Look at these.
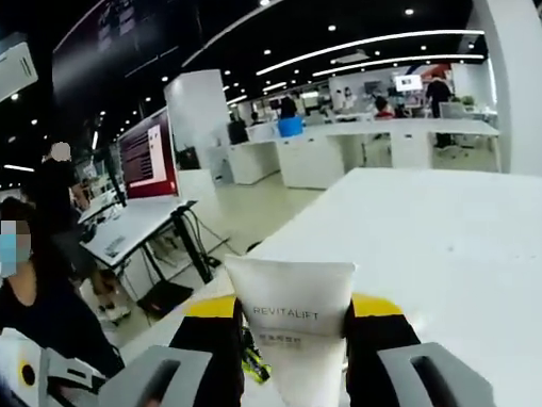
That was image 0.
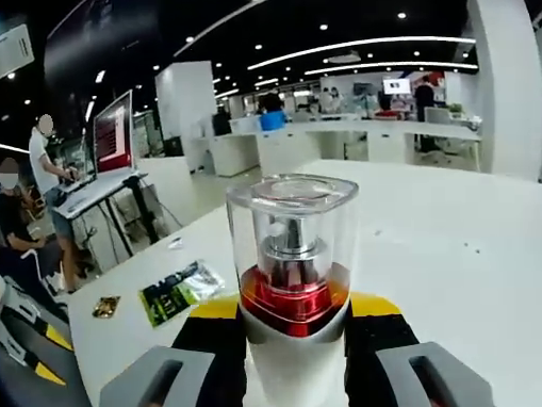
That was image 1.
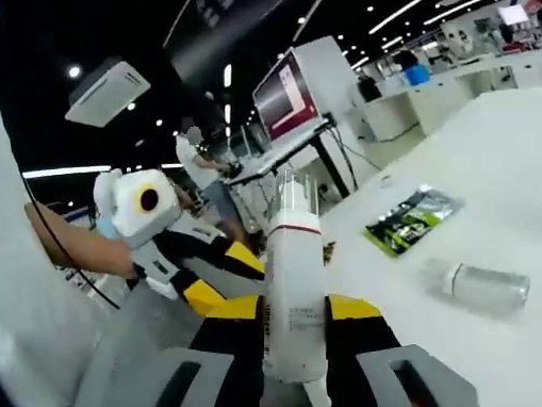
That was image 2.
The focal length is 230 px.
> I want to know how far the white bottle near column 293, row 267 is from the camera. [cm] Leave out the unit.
11
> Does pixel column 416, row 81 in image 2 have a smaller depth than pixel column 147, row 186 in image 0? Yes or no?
No
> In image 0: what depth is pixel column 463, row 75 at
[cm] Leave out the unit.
324
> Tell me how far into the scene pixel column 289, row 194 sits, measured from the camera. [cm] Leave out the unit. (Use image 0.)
321
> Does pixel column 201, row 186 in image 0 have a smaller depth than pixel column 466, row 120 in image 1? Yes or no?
Yes
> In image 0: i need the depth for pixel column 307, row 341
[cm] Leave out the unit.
10
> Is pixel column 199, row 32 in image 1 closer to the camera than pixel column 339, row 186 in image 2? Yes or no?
No
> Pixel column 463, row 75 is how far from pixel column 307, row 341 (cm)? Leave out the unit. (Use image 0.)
637
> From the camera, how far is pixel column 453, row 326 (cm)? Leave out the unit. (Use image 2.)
13
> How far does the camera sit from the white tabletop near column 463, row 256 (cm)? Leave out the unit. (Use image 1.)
31
